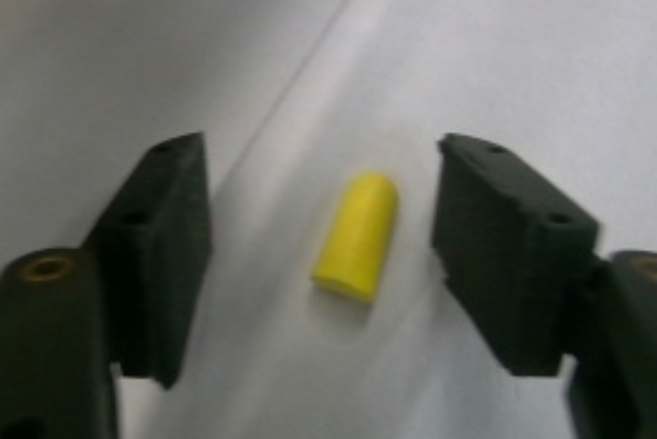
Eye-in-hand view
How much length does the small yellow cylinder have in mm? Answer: 24
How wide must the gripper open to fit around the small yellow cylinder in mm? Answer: 11
